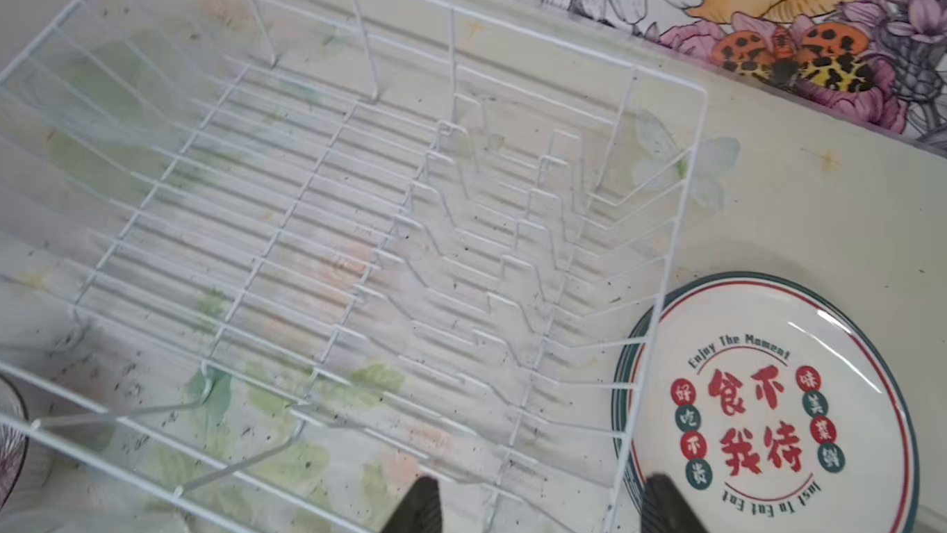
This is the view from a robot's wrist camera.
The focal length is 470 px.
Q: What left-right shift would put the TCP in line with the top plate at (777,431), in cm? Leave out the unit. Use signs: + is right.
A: 17.0
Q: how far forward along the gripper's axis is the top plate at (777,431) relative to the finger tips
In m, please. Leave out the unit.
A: 0.170
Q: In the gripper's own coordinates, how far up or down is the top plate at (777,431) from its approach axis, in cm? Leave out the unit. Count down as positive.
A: 17.4
